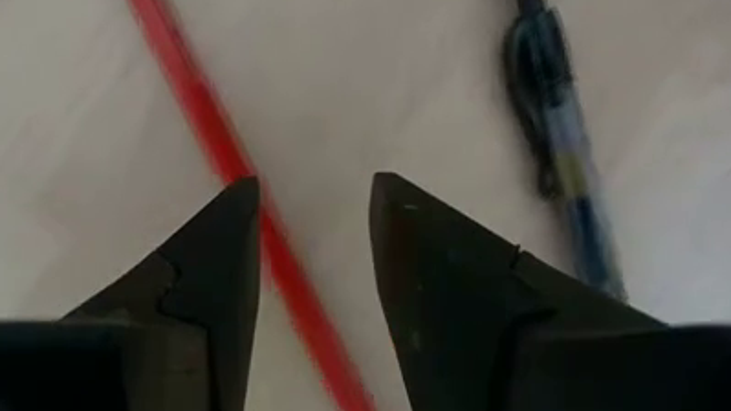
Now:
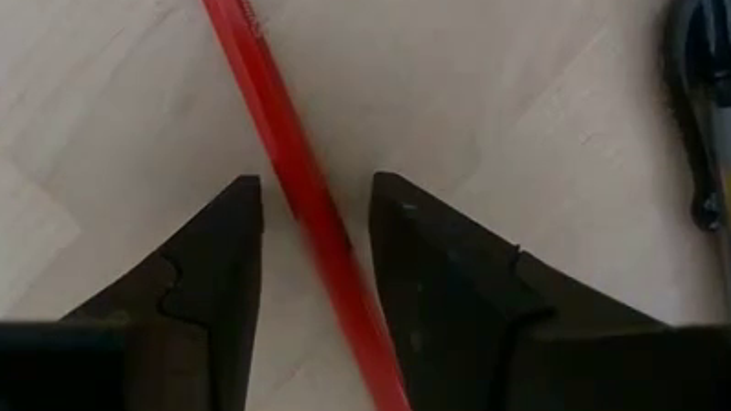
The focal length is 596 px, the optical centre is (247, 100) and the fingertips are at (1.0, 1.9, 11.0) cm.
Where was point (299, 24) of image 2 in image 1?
[231, 69]
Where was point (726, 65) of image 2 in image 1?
[547, 76]
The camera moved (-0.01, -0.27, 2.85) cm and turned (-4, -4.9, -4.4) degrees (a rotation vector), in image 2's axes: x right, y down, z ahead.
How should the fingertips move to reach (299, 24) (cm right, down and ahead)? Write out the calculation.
Match in image 1: (231, 69)
Lens distortion: small, but the shift is too small to rely on once the turn is undone
Depth by eye ≈ 10.1 cm
Right of the camera = (x − centre x) × depth / focal length = (299 − 247) × 10.1 / 596 = 0.9 cm
Down from the camera = (y − centre y) × depth / focal length = (24 − 100) × 10.1 / 596 = -1.3 cm
From the fingertips = (right, down, depth) − fingertips = (0.9, -1.3, 10.1) − (1.0, 1.9, 11.0) = (-0.1, -3.2, -0.9) cm
Between the fingers? no
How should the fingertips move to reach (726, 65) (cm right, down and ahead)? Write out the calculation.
Match in image 1: (547, 76)
Lens distortion: small
With the camera's turn undone = (547, 76) rotated by (4, 4.9, 4.4) degrees = (618, 58)
Disparity in x = 618 − 726 = -108 px
Pixels from centre = 618 − 247 = 371 px
Depth = (focal length × move right − pixels from centre × move ahead) / disparity = (596 × (-0.01) − 371 × 2.85) / (-108) = (-5.96 − 1057.35) / (-108) = -1063.31 / (-108) = 9.8 cm
Right of the camera = (x − centre x) × depth / focal length = (726 − 247) × 9.8 / 596 = 7.9 cm
Down from the camera = (y − centre y) × depth / focal length = (65 − 100) × 9.8 / 596 = -0.6 cm
From the fingertips = (right, down, depth) − fingertips = (7.9, -0.6, 9.8) − (1.0, 1.9, 11.0) = (6.9, -2.5, -1.2) cm
Between the fingers? no
